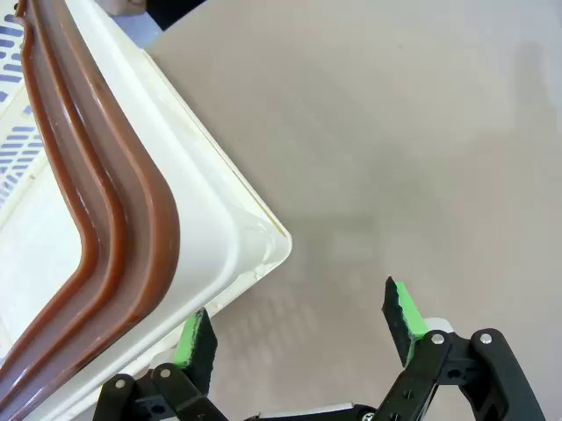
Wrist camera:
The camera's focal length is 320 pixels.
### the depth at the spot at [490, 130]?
approx. 232mm

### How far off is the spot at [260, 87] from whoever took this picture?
approx. 263mm

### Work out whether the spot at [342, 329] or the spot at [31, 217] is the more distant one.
the spot at [31, 217]

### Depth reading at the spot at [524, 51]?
approx. 231mm

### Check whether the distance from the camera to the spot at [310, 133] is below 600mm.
yes

